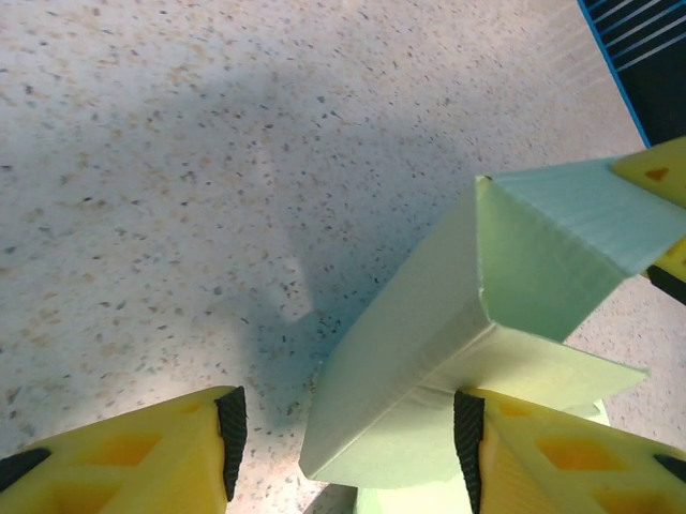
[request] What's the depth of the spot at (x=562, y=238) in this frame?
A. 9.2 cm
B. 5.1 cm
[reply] A.
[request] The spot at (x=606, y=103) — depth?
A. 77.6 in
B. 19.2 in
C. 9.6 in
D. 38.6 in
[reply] B.
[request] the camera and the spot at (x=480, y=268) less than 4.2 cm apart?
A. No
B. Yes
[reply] A.
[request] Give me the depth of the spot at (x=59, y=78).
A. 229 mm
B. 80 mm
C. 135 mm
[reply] C.
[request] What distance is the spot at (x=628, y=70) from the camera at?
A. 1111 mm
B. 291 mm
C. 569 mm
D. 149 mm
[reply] C.
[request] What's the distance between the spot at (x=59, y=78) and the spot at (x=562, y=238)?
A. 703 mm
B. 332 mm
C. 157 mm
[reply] C.
